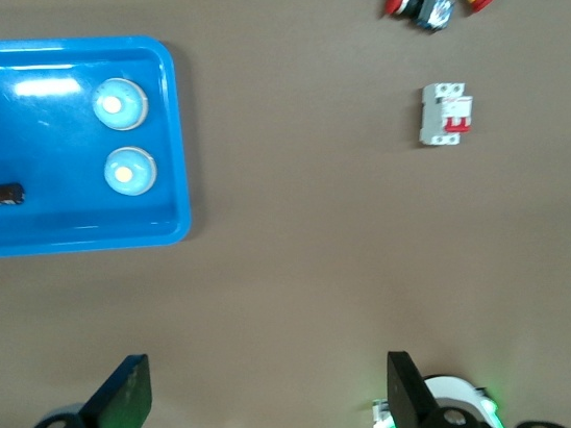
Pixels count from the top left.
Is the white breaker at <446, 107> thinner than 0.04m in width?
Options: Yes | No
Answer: No
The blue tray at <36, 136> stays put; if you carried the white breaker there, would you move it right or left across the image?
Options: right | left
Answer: left
